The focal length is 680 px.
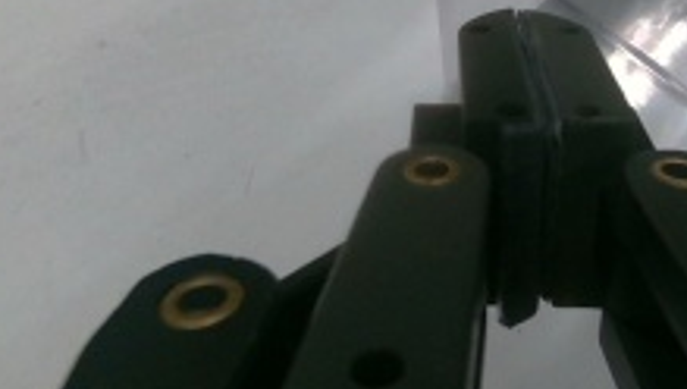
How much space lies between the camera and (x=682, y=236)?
65mm

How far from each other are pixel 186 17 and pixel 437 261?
0.13 metres

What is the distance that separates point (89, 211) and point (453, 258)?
11.5cm

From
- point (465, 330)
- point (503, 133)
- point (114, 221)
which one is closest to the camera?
point (465, 330)

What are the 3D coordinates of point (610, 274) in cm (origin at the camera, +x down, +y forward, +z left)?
(1.0, 8.5, -3.4)

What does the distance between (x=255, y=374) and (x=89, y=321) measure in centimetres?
10.0

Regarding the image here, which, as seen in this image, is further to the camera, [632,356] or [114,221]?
[114,221]

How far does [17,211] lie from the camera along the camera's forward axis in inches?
6.50

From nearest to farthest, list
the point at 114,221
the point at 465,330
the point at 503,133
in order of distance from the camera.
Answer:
the point at 465,330
the point at 503,133
the point at 114,221

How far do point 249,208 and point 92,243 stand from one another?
3.4 cm

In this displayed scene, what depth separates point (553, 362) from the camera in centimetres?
13.3

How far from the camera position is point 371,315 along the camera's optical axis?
2.42 inches

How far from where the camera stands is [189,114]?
167mm

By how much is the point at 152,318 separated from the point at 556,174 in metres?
0.05

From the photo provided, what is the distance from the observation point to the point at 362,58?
164 millimetres

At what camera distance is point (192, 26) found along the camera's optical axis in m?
0.17

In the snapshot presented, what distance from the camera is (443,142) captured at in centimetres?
9.5

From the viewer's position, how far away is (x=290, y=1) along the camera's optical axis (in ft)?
0.57

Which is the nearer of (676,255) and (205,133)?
(676,255)

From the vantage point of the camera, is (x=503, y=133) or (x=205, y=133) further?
(x=205, y=133)

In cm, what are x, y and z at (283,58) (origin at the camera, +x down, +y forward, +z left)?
(-3.3, 16.7, 1.4)

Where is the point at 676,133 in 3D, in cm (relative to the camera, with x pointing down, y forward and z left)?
(-1.4, 14.5, -7.6)

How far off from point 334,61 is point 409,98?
2.1 centimetres
